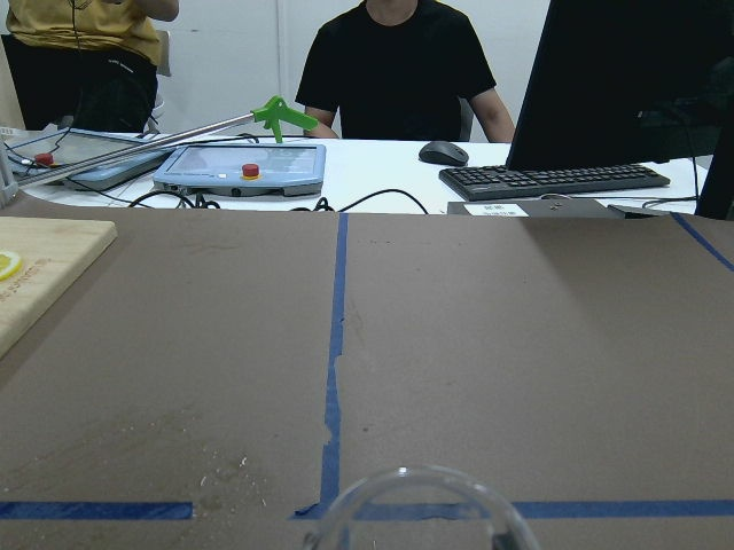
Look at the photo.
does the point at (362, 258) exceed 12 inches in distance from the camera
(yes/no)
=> Yes.
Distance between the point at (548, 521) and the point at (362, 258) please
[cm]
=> Roughly 30.6 centimetres.
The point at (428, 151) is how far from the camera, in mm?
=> Roughly 1133 millimetres.
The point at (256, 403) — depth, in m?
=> Roughly 0.347 metres.
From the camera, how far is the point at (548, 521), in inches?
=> Roughly 11.0 inches.
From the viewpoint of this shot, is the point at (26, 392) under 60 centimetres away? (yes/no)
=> Yes.
